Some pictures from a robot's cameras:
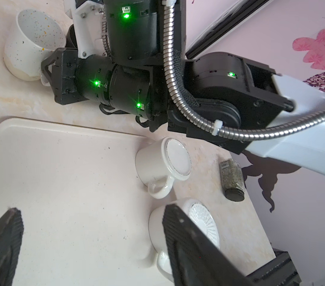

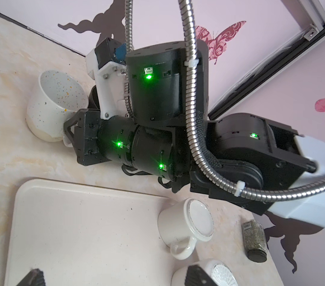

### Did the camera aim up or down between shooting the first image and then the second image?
up

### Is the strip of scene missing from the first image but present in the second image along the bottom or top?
top

